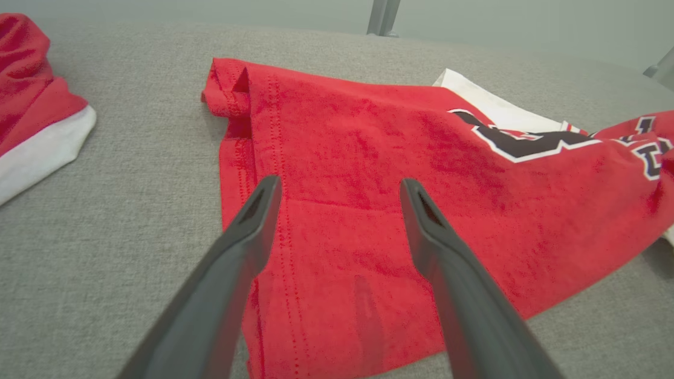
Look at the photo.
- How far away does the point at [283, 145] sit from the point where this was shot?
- 175 millimeters
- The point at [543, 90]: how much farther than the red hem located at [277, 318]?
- 191 millimeters
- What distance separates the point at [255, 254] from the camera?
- 82 millimeters
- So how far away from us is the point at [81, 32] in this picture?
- 263 millimeters
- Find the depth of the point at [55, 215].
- 146 millimeters
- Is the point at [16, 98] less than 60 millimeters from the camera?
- no
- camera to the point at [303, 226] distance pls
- 160 millimeters
